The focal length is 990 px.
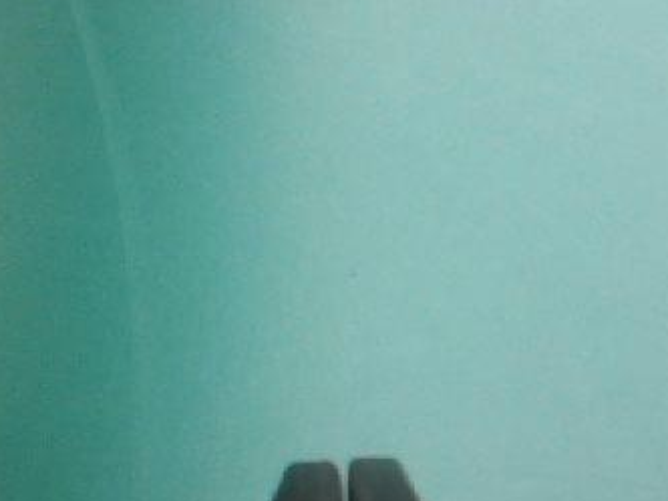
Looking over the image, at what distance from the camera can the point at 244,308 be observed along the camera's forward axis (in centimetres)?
31.6

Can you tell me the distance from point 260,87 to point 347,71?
1.29 inches

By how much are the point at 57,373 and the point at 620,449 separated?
178 mm

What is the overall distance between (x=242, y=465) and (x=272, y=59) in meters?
0.147

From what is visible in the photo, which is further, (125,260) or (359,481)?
(125,260)

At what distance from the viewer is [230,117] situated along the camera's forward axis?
344 mm

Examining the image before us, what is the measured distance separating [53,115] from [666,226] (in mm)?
217

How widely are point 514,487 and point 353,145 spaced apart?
0.128 m

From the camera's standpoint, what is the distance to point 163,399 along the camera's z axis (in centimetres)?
29.9

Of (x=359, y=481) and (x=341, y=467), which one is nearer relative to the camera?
(x=359, y=481)

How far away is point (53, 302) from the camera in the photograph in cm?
30.6

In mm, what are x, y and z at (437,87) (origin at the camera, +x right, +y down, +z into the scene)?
(38, -60, 365)

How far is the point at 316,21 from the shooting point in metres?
0.368

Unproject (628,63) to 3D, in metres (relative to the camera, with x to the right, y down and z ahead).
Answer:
(0.113, -0.072, 0.385)

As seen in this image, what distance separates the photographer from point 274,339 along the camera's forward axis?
0.313 metres

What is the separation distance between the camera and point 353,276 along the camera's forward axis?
12.87 inches

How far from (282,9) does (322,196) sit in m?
0.078

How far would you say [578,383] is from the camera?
1.067 ft

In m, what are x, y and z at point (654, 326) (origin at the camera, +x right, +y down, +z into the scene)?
(0.109, 0.026, 0.339)

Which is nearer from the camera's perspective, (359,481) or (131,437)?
(359,481)

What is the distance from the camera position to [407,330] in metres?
0.322
